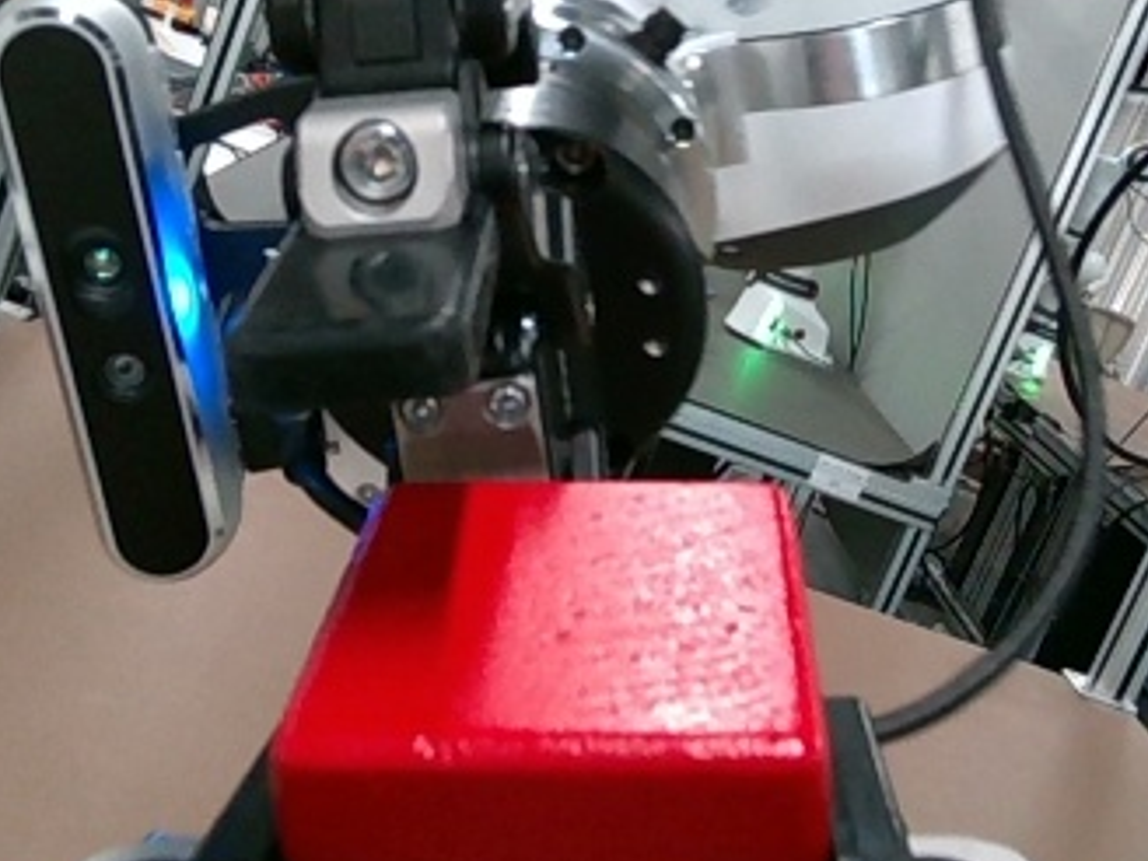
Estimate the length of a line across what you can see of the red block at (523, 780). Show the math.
Actual size ~ 5.0 cm
Edges: (274, 780), (831, 780)
Size in pixels = 831 - 274 = 557 px
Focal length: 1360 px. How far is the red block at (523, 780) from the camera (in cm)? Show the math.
Depth = focal length * actual size / size in pixels = 1360 * 5.0 / 557 = 12.2 cm
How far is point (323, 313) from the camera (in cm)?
15.2
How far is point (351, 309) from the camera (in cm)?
15.1
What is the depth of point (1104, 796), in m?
1.136
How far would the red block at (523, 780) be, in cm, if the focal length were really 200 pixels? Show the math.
Depth = focal length * actual size / size in pixels = 200 * 5.0 / 557 = 1.8 cm
